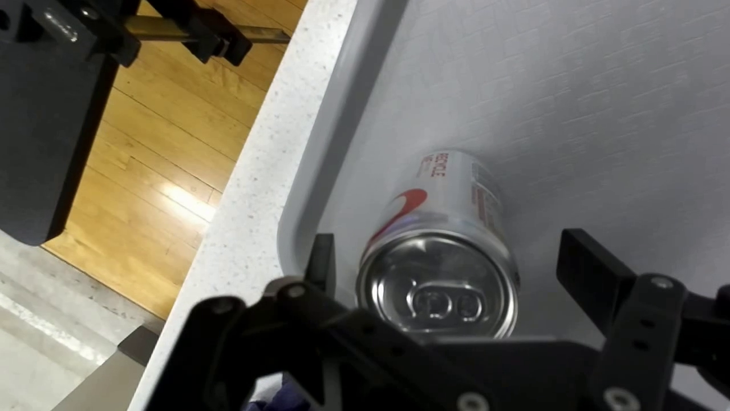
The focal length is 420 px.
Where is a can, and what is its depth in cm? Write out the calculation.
Position in the image: (437, 275)
Edges: (369, 240), (506, 244)
Size in the image = sqrt((506 - 369)^2 + (244 - 240)^2) = 137 px
Physical size ≈ 4.6 cm
Distance = focal length * physical size / size in the image = 420 * 4.6 / 137 = 14.1 cm
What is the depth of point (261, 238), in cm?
27.4
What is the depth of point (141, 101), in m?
1.23
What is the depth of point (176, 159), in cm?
128.4
